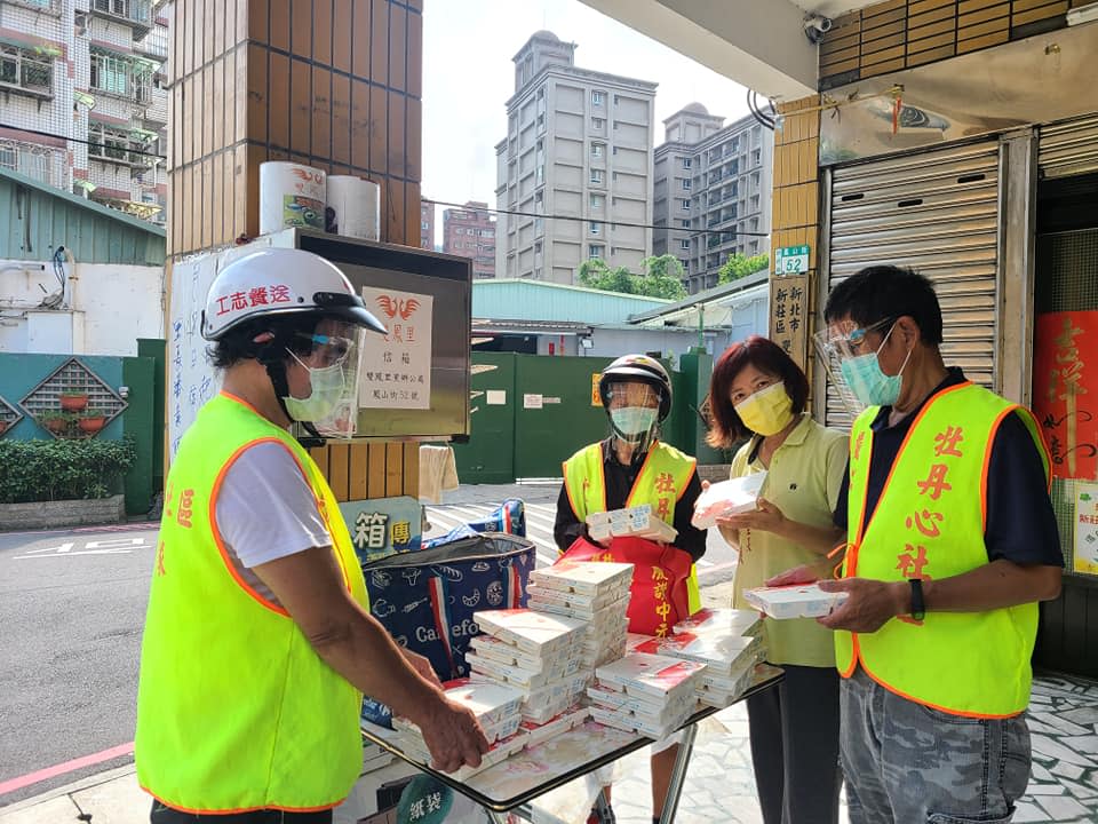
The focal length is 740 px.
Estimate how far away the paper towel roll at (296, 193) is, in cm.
233.8
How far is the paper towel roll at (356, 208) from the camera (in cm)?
247.1
